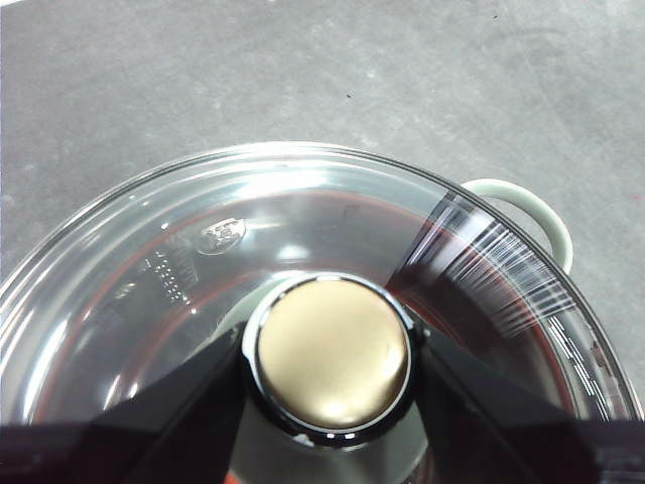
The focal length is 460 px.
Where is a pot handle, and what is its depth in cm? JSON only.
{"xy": [534, 207], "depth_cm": 24.5}
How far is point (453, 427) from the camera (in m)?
0.10
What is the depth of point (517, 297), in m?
0.19
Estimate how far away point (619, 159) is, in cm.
43.1
